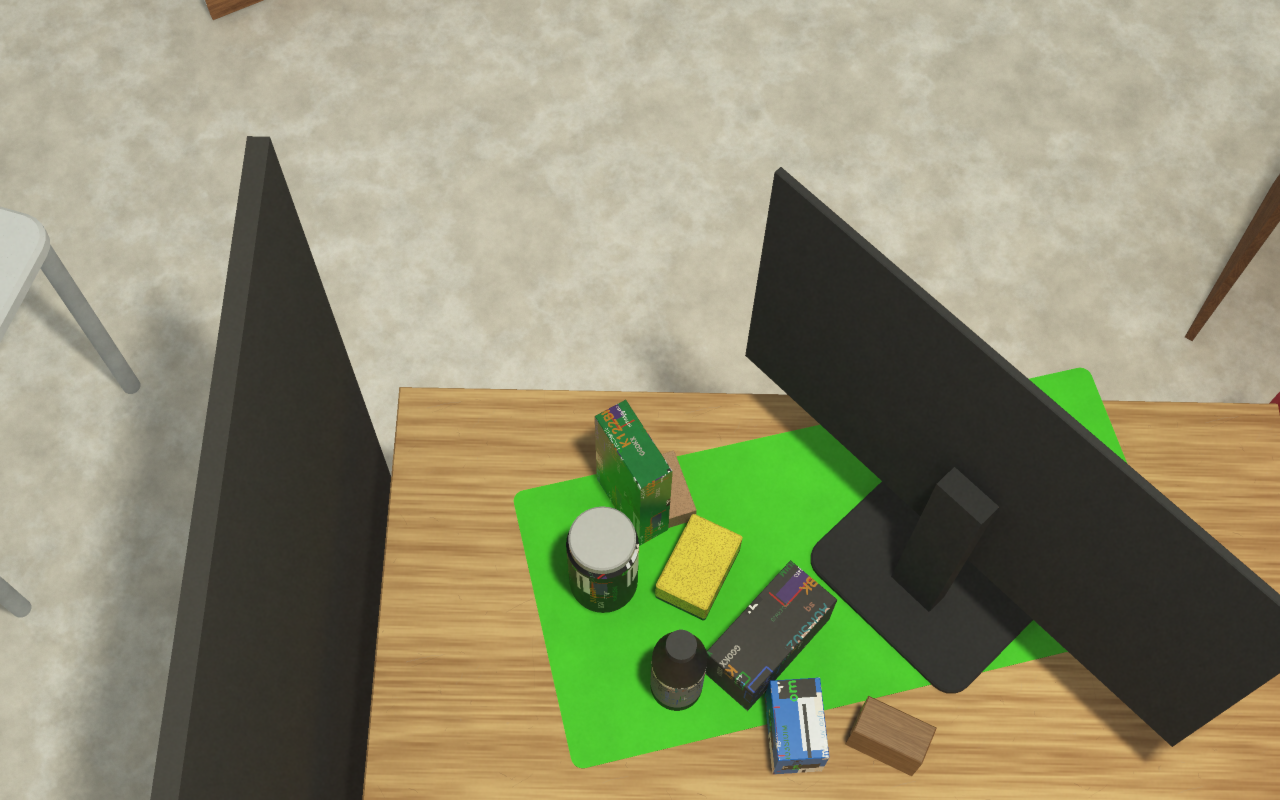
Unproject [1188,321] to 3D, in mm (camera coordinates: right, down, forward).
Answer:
(886, -127, 2524)

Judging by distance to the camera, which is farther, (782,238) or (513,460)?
(513,460)

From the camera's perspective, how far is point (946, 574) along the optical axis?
1.570 meters

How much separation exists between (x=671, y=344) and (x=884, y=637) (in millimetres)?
923

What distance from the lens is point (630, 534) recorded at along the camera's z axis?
1571 millimetres

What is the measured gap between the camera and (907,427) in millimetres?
1479

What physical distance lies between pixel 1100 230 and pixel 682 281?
702mm

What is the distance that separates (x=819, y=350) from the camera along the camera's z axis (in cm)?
151.7

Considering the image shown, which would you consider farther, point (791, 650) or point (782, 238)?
point (791, 650)

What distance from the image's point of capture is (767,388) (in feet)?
8.091

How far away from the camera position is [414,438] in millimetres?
1766

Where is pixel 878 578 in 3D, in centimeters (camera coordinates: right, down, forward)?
(25.8, 19.3, 169.1)

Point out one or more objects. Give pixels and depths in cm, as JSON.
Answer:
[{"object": "box", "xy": [796, 726], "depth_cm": 156.4}, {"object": "monitor", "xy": [992, 494], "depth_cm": 143.5}]

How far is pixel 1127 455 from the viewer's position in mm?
1767

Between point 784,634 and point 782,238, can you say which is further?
point 784,634

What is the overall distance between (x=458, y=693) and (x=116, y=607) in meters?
0.880

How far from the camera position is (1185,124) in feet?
8.810

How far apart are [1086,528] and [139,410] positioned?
160.3cm
